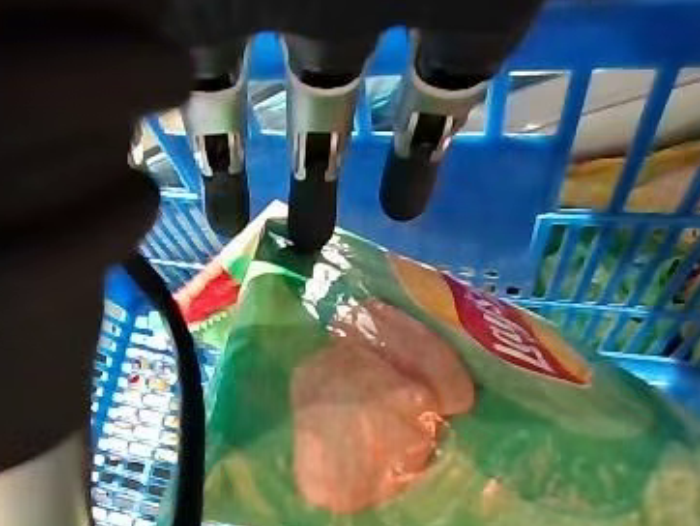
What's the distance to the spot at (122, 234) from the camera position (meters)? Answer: Roughly 0.056 meters.
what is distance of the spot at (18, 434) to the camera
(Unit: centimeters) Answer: Roughly 5.5 centimeters.
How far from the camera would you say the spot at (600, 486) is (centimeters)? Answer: Roughly 14.6 centimeters.
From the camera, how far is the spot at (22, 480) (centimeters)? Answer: Roughly 5.6 centimeters.
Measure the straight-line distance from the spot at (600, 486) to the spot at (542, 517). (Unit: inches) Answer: Roughly 0.7 inches.
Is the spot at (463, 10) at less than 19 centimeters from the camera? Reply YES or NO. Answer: YES.
